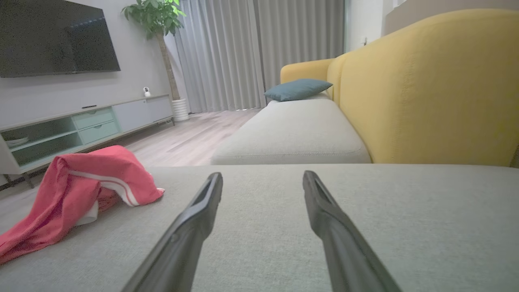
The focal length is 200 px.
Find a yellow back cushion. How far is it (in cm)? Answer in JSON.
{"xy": [429, 83], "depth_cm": 44.0}
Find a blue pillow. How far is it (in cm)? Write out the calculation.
Location: (294, 90)
Endpoints: (269, 97), (327, 82)
Size in pixels = √((327 − 269)² + (97 − 82)²) = 60 px
Actual size ≈ 51.0 cm
Depth = focal length × actual size ÷ size in pixels = 200 × 51.0 ÷ 60 = 170.0 cm
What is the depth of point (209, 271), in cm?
22.8
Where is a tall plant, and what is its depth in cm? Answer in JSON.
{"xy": [155, 13], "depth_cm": 279.8}
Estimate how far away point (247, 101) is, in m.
3.861
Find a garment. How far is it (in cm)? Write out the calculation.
Location: (101, 175)
Endpoints: (53, 159), (79, 220)
Size in pixels = √((79 − 53)² + (220 − 159)²) = 66 px
Actual size ≈ 10.4 cm
Depth = focal length × actual size ÷ size in pixels = 200 × 10.4 ÷ 66 = 31.5 cm
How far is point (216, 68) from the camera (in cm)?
374.8
